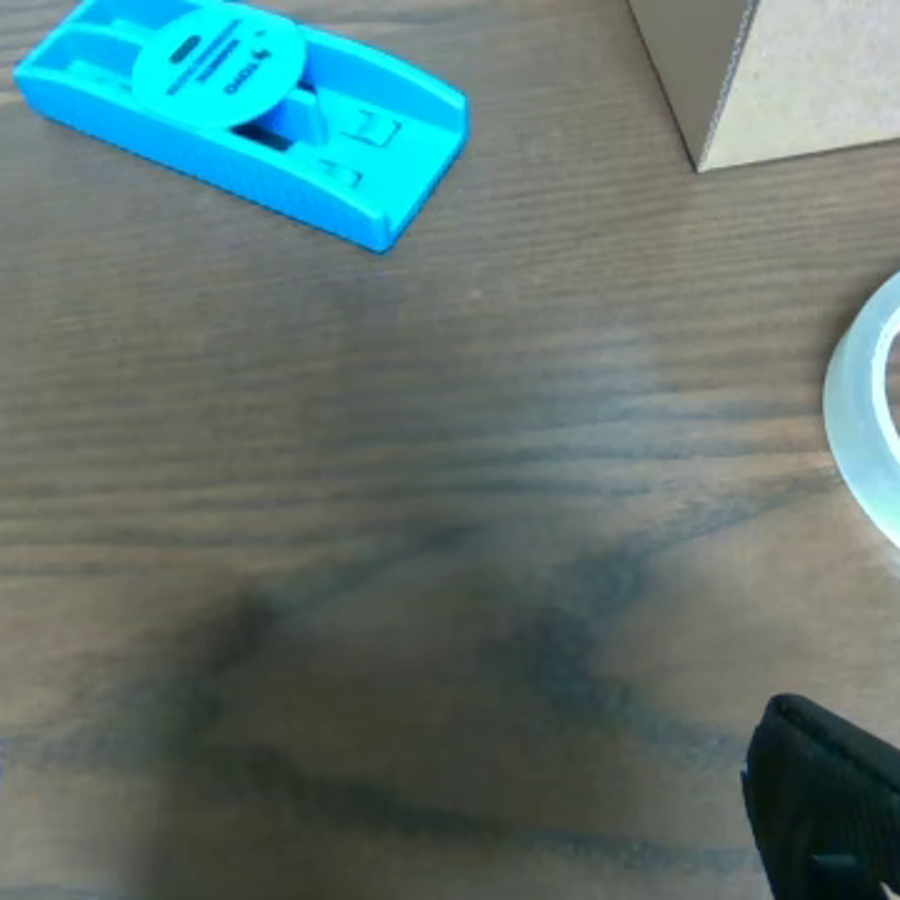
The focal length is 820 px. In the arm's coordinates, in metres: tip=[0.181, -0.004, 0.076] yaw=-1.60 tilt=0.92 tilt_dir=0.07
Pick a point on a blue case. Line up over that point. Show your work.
Blue case: pixel (221, 88)
Going straight down, the gripper lands at: (408, 790)
Error right in the image ~ -0.049 m
Error up in the image ~ 0.187 m
Image right, in the arm's axes = (cos(yaw), sin(yaw)) = (cos(-1.60), sin(-1.60)) = (-0.029, -1.000)
Image up, in the arm's axes = (-sin(yaw), cos(yaw)) = (1.000, -0.029)
Move = error right * image right + error up * image up = -0.049 * (-0.029, -1.000) + 0.187 * (1.000, -0.029) = (0.188, 0.044) m
New position = tip + move = (0.181, -0.004) + (0.188, 0.044) = (0.369, 0.040) m
Length of the move = sqrt(0.188**2 + 0.044**2) = 0.193 m
Lined up before moving (within 0.02 m)? 0.193 >= 0.02, so no
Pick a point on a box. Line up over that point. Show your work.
Box: pixel (798, 76)
Going straight down, the gripper lands at: (408, 790)
Error right in the image ~ 0.108 m
Error up in the image ~ 0.171 m
Image right, in the arm's axes = (cos(yaw), sin(yaw)) = (cos(-1.60), sin(-1.60)) = (-0.029, -1.000)
Image up, in the arm's axes = (-sin(yaw), cos(yaw)) = (1.000, -0.029)
Move = error right * image right + error up * image up = 0.108 * (-0.029, -1.000) + 0.171 * (1.000, -0.029) = (0.168, -0.113) m
New position = tip + move = (0.181, -0.004) + (0.168, -0.113) = (0.349, -0.117) m
Length of the move = sqrt(0.168**2 + (-0.113)**2) = 0.202 m
Lined up before moving (within 0.02 m)? 0.202 >= 0.02, so no
